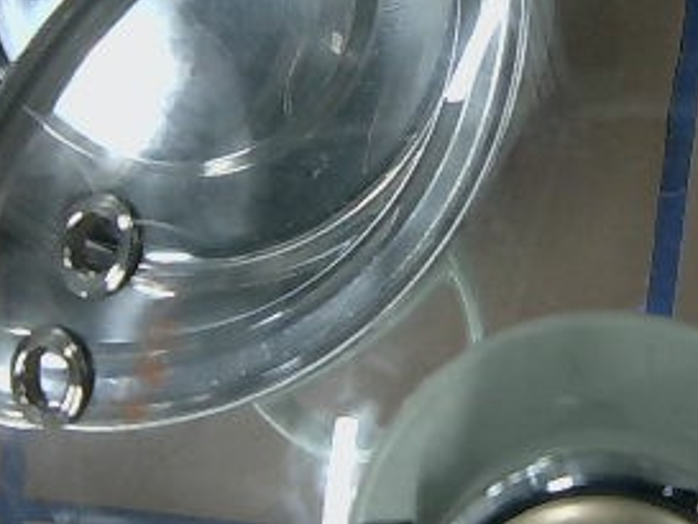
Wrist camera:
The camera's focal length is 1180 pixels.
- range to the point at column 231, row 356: 33.4 centimetres
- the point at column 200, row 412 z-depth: 33.7 centimetres
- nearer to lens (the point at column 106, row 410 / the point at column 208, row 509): the point at column 106, row 410
